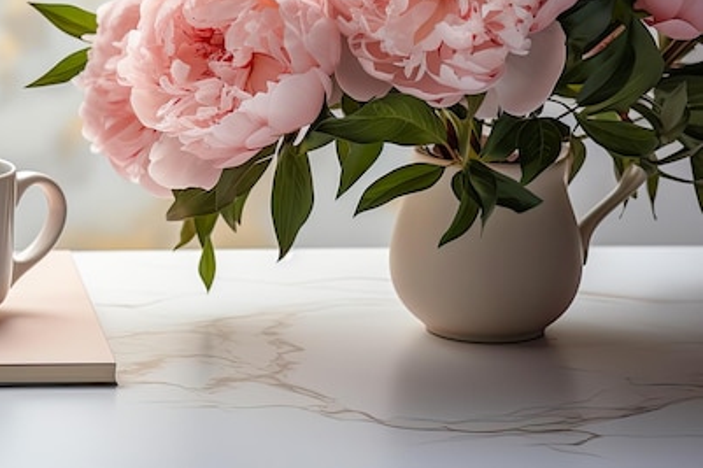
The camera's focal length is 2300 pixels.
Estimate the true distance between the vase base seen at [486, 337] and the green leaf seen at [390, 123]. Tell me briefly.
My estimate is 0.19 m.
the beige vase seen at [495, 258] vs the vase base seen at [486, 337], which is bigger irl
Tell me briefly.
The beige vase, I'd say.
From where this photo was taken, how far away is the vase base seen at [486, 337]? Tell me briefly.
Depth: 1.35 m.
